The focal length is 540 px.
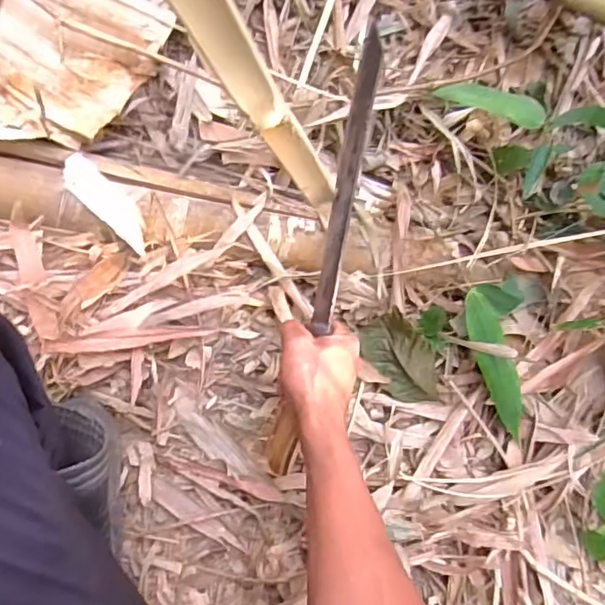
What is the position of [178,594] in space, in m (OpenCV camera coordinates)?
(-0.133, 0.313, 0.576)

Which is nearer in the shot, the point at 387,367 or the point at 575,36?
the point at 387,367

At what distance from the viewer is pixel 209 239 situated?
0.60 metres

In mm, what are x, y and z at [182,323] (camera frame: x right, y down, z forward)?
(-135, 23, 605)

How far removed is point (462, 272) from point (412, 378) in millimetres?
141

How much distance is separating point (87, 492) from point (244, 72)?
11.15 inches

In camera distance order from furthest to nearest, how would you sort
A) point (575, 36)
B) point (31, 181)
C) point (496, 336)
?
point (575, 36) > point (496, 336) > point (31, 181)

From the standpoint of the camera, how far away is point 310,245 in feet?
2.11

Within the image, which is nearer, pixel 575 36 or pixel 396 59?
pixel 396 59

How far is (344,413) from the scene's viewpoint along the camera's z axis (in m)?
0.47

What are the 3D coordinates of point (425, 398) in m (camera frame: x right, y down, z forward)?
(0.148, 0.116, 0.651)

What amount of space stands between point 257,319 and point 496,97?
1.264ft

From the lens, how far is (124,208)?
58.3 centimetres

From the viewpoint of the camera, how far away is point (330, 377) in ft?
1.58

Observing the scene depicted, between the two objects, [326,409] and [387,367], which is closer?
[326,409]

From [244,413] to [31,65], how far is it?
18.22 inches

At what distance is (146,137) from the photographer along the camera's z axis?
0.66 meters

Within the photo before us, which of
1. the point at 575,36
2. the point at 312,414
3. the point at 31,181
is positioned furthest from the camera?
the point at 575,36

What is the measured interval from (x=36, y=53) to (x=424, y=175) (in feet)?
1.58

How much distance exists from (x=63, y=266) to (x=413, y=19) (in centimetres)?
55.1

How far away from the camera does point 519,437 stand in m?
0.67

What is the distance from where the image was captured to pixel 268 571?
608mm

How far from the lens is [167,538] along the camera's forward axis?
23.08 inches
